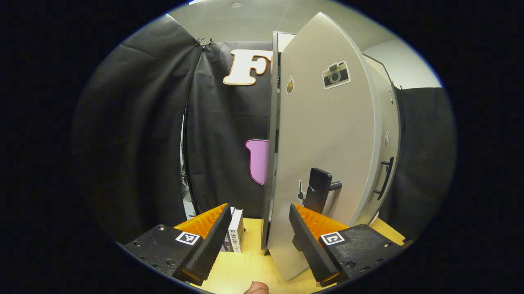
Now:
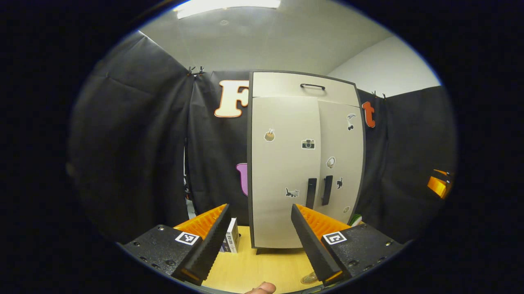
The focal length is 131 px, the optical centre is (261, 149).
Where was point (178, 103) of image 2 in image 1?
[181, 70]
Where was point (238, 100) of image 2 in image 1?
[252, 68]
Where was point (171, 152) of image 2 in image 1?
[167, 124]
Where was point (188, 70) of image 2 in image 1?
[197, 41]
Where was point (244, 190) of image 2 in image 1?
[253, 174]
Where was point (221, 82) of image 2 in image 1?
[233, 51]
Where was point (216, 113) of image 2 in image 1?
[225, 80]
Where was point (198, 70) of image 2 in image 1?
[208, 41]
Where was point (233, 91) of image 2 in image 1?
[246, 59]
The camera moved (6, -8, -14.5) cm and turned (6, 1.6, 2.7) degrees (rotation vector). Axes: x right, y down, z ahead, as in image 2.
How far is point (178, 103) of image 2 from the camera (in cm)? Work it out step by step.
Same point in image 1: (181, 70)
Lens distortion: too large to triangulate
Depth ≈ 64.4 cm
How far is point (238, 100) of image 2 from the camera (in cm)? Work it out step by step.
Same point in image 1: (252, 68)
Lens distortion: too large to triangulate
Depth ≈ 79.5 cm
